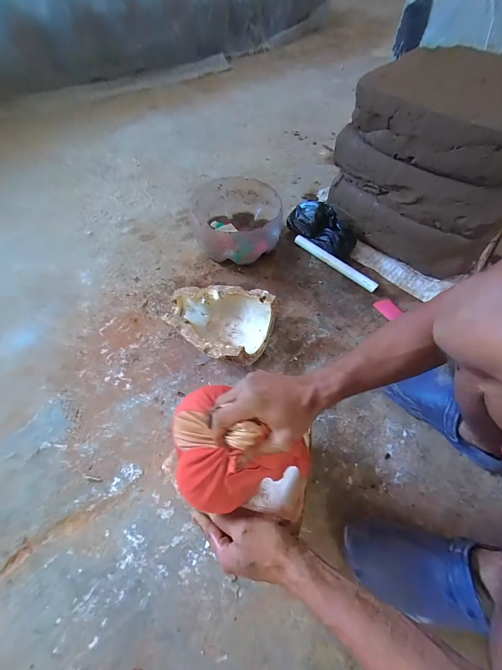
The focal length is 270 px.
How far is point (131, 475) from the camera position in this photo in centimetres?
49.9

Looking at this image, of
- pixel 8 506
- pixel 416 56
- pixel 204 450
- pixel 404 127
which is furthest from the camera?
pixel 416 56

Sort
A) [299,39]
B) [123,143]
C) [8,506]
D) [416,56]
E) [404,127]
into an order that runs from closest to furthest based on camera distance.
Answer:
[8,506]
[404,127]
[416,56]
[123,143]
[299,39]

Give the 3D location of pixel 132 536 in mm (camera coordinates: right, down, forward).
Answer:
(-197, 335, 453)

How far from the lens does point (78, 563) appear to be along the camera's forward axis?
436 millimetres

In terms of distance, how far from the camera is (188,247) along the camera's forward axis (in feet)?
2.62

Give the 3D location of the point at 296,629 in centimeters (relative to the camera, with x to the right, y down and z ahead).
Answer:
(6.6, 43.1, 39.9)

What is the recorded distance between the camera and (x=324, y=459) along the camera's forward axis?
1.668ft

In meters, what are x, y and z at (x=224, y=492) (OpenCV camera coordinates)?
(-0.032, 0.192, 0.332)

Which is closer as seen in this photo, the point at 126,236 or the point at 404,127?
the point at 404,127

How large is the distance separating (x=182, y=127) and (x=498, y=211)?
116.2 cm

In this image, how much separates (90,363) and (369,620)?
620 mm

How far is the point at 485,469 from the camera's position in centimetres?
49.6

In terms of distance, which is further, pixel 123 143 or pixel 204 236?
pixel 123 143

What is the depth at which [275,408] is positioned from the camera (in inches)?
12.49

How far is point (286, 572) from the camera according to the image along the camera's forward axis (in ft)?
1.00

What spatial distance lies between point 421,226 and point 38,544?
3.193 feet

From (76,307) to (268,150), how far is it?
3.179 feet

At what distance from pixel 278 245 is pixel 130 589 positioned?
0.79 m

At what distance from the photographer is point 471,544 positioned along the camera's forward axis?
0.39 metres

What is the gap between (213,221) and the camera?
32.10 inches

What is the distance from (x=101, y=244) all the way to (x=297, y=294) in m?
0.59

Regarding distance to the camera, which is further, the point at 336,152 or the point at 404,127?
the point at 336,152
